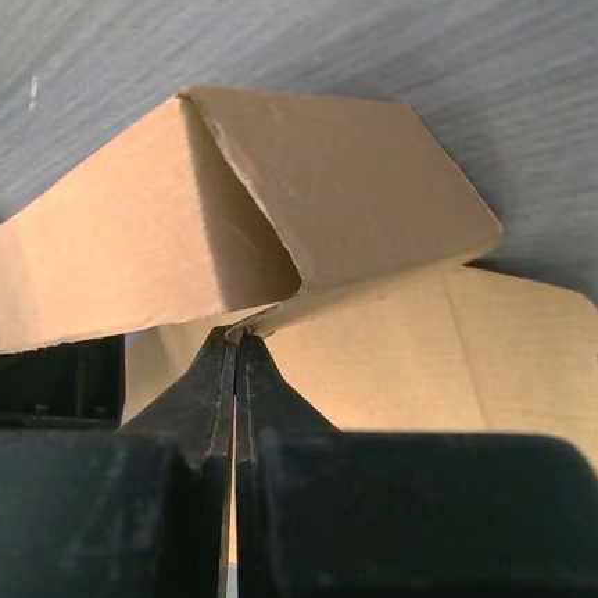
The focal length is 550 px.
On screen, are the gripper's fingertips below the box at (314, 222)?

yes

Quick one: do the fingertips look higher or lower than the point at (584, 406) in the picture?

higher

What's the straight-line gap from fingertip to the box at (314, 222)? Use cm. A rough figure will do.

5 cm

